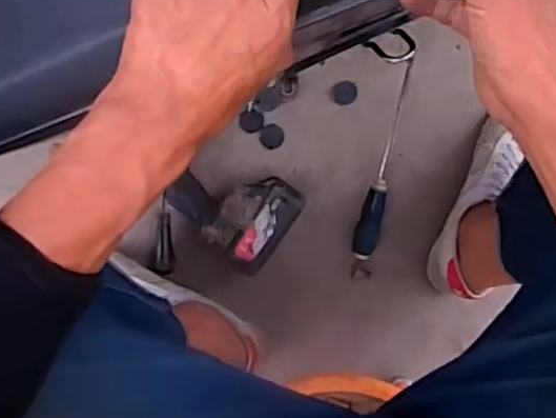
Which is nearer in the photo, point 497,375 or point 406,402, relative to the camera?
point 497,375

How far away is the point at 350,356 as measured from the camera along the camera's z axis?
2.645 feet

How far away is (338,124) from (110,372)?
0.46 meters

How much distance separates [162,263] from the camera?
792 mm

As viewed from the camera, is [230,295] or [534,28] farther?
[230,295]

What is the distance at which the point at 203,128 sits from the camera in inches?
15.24

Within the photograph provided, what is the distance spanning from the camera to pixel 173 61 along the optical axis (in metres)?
0.37

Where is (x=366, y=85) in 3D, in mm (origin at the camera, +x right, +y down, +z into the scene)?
(109, -152, 801)

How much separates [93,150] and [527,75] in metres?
0.24

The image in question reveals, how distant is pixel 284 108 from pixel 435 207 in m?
0.22

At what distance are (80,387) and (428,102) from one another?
52.4 cm

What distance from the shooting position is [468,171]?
779 millimetres

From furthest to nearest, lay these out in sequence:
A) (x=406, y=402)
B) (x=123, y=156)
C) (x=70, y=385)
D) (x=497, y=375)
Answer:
(x=406, y=402) → (x=497, y=375) → (x=70, y=385) → (x=123, y=156)

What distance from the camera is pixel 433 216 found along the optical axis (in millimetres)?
801

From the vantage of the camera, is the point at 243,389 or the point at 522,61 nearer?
the point at 522,61

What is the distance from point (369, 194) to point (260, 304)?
19.1 centimetres

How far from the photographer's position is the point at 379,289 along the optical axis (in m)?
0.81

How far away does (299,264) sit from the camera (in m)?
0.82

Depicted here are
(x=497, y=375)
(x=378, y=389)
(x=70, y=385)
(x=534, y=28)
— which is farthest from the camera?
(x=378, y=389)

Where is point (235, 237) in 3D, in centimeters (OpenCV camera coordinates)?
(-4.7, 3.2, 75.0)

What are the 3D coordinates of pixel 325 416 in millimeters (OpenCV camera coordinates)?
(35, 150, 482)

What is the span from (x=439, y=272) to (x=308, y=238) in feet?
0.55

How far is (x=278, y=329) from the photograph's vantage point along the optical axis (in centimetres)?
81.6
